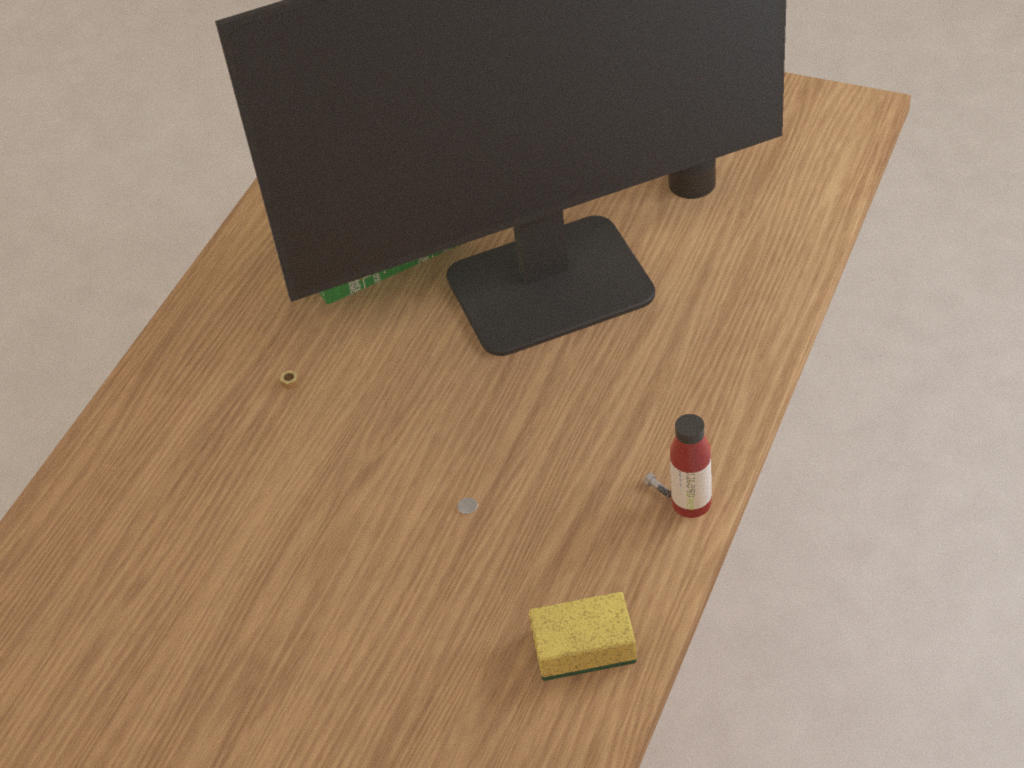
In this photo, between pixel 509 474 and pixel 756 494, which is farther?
pixel 756 494

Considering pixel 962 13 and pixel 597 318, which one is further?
pixel 962 13

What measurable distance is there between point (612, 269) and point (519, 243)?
0.406ft

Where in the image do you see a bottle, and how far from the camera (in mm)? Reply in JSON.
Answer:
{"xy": [690, 467], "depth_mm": 1773}

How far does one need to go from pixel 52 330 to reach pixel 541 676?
1661 millimetres

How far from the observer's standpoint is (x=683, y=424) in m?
1.756

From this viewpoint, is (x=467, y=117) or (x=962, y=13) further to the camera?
(x=962, y=13)

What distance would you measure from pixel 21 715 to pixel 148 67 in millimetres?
2103

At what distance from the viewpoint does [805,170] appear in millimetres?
2183

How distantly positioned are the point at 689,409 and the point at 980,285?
1.195 m

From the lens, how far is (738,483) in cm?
186.0

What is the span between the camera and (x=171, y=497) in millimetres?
1921

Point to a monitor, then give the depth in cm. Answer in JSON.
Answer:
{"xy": [492, 137], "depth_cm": 188.7}

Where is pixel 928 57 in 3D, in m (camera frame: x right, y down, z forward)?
(0.812, -0.636, 3.371)

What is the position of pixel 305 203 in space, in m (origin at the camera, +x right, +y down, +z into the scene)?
(-0.221, -0.193, 1.852)

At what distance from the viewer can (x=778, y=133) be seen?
80.64 inches

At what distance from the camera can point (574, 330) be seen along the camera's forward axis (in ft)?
6.656

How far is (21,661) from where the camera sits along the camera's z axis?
1.792m

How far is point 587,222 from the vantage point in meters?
2.142
